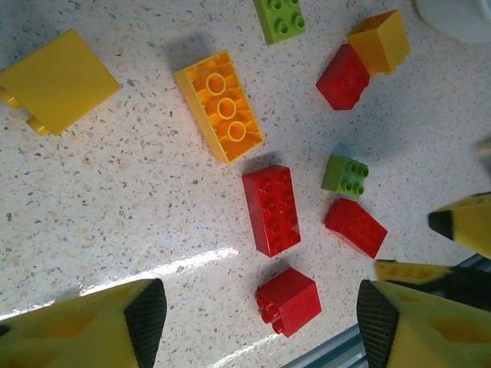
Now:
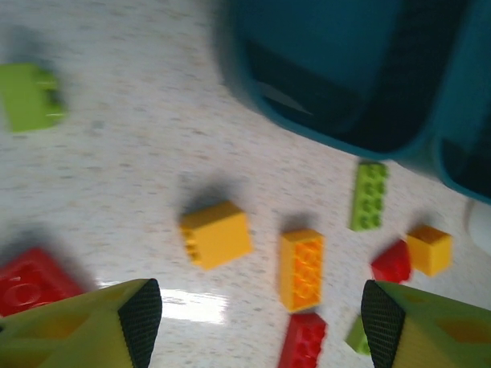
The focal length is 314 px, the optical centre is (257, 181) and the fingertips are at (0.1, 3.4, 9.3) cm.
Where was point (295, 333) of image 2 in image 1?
[257, 194]
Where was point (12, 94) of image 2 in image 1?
out of view
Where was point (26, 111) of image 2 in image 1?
out of view
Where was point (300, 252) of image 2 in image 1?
[203, 82]
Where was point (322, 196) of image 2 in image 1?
[210, 8]
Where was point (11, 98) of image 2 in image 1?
out of view
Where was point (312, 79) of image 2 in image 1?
out of view
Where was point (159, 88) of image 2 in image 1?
out of view
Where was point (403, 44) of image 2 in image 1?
out of view
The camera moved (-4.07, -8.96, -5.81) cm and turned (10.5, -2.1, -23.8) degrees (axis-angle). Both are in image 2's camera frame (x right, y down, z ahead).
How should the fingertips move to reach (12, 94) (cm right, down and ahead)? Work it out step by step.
Match in image 1: out of view, so can't triangulate
Estimated depth ≈ 14.6 cm
Right of the camera = (x - centre x) · depth / focal length = (12 - 257) · 14.6 / 314 = -11.4 cm
Down from the camera = (y - centre y) · depth / focal length = (94 - 181) · 14.6 / 314 = -4.0 cm
From the fingertips = (right, down, depth) - fingertips = (-11.4, -4.0, 14.6) - (0.1, 3.4, 9.3) = (-11.5, -7.4, 5.3) cm
Would the fingertips close on that exact spot? no
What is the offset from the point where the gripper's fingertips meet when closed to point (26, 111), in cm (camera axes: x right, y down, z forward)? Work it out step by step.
Match in image 1: out of view, so can't triangulate
Estimated depth ≈ 14.9 cm
Right of the camera ≈ -11.1 cm
Down from the camera ≈ -3.4 cm
From the fingertips = (right, down, depth) - fingertips = (-11.1, -3.4, 14.9) - (0.1, 3.4, 9.3) = (-11.2, -6.8, 5.6) cm
Would the fingertips close on that exact spot? no
